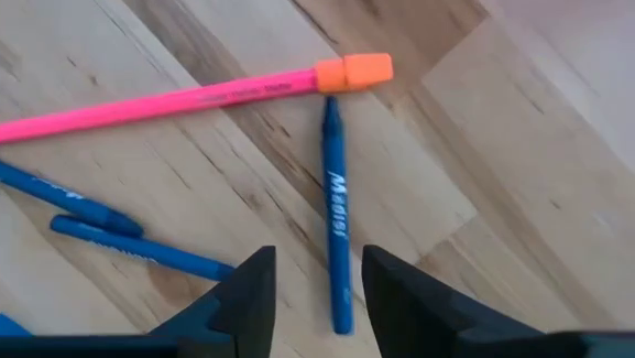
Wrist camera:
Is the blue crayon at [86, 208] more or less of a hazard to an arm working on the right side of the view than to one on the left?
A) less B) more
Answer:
A) less
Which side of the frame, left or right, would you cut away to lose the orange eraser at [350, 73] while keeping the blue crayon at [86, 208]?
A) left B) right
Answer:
B) right
